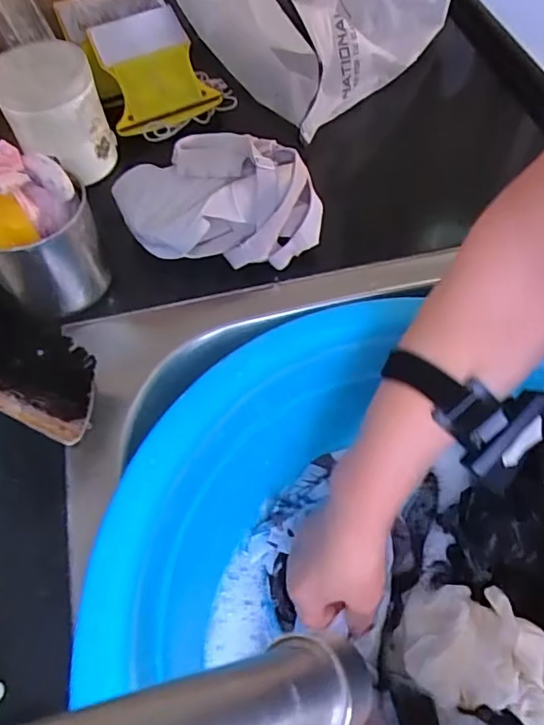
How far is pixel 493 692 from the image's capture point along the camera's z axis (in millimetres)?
392

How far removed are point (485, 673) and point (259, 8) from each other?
63.0cm

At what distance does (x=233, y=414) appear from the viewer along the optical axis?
42.3cm

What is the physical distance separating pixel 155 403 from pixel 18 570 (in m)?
0.14

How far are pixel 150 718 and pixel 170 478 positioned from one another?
31.5cm

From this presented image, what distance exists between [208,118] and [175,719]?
0.58 meters

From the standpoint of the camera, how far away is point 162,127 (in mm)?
565

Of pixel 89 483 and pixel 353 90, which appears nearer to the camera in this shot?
pixel 89 483

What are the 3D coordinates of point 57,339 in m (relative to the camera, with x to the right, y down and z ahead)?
(-0.144, -0.016, 0.374)

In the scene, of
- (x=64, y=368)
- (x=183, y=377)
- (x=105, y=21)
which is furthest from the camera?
(x=105, y=21)

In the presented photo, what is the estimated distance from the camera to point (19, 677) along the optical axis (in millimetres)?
333

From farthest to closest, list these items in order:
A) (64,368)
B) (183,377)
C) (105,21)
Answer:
1. (105,21)
2. (183,377)
3. (64,368)

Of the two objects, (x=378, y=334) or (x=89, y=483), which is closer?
(x=89, y=483)

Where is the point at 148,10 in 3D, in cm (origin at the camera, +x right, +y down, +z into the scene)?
(-12.3, -34.9, 53.7)

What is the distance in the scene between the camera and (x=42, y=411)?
14.44 inches

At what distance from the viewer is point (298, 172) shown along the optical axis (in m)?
0.46

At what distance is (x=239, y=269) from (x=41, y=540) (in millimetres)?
251

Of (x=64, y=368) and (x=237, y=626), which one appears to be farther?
(x=237, y=626)

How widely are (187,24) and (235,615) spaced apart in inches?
22.03

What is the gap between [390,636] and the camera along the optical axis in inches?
18.04

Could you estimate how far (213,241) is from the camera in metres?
0.46

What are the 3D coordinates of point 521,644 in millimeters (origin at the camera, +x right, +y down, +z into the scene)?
(172, 194, 385)

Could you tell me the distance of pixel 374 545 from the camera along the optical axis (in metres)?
0.39
